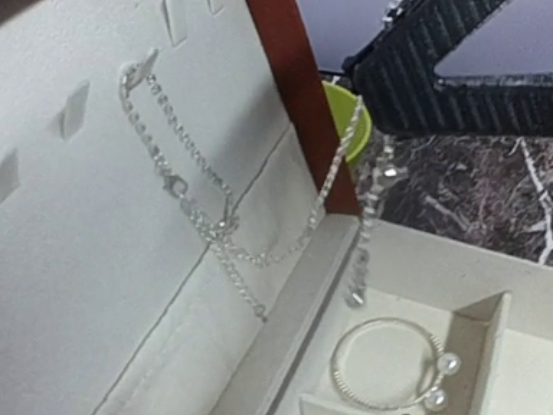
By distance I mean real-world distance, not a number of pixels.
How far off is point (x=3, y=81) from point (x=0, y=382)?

0.074 m.

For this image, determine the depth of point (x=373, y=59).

0.092 m.

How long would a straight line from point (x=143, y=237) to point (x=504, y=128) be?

0.107 m.

